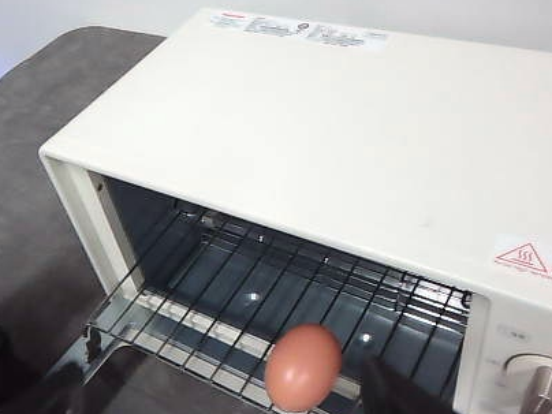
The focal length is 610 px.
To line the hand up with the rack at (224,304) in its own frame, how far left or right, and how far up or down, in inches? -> right by 0.1 inches; down by 6.9 inches
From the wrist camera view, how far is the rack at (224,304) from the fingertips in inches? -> 15.9 inches
